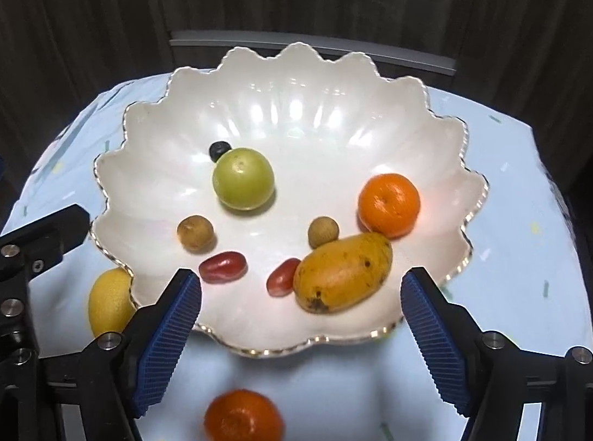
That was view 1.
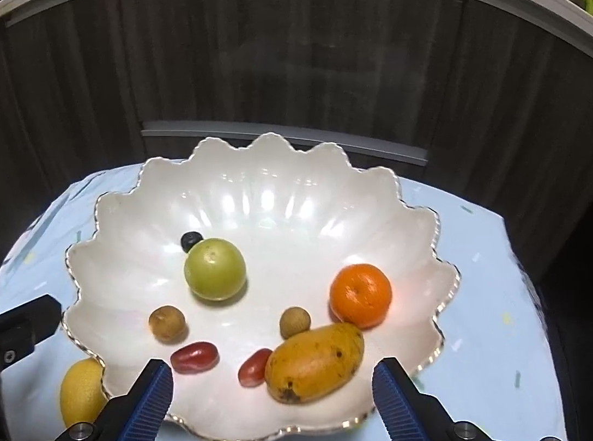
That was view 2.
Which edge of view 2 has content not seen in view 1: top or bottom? top
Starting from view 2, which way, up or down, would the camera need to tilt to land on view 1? down
